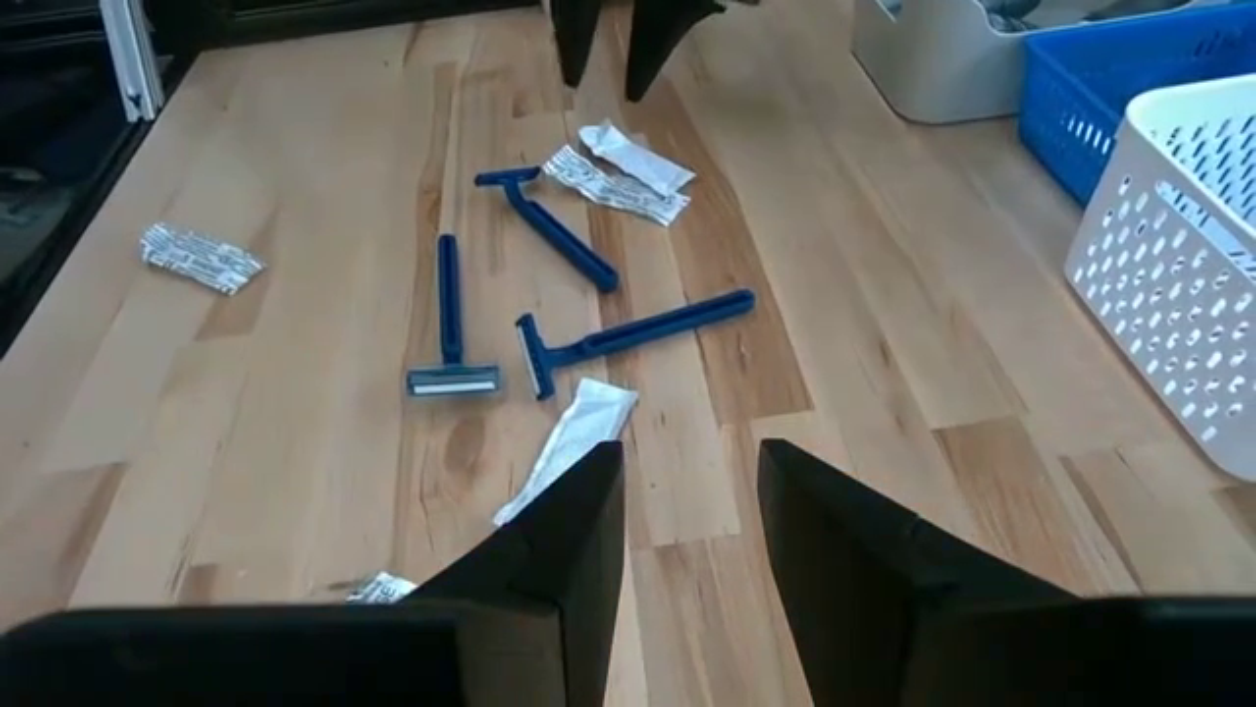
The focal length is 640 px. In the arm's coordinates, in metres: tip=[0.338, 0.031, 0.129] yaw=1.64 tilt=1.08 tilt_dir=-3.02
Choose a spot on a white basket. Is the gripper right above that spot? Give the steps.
White basket: at (1162, 256)
Spot straight below the gripper: (716, 679)
Offset right in the picture ~ 0.186 m
Offset up in the picture ~ 0.131 m
Picture right, in the arm's axes = (cos(yaw), sin(yaw)) = (cos(1.64), sin(1.64)) = (-0.069, 0.998)
Picture up, in the arm's axes = (-sin(yaw), cos(yaw)) = (-0.998, -0.069)
Move = offset right * picture right + offset up * picture up = 0.186 * (-0.069, 0.998) + 0.131 * (-0.998, -0.069) = (-0.144, 0.177) m
New position = tip + move = (0.338, 0.031) + (-0.144, 0.177) = (0.194, 0.208) m
Length of the move = sqrt((-0.144)**2 + 0.177**2) = 0.228 m
Lined up (within 0.02 m)? 0.228 >= 0.02, so no
